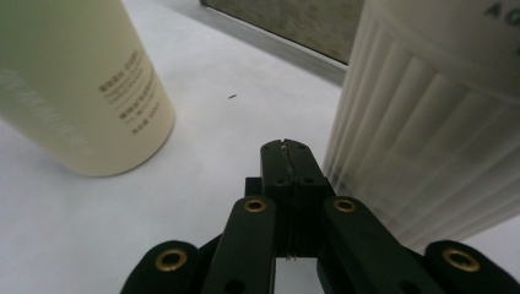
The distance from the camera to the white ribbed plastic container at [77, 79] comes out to 111mm.
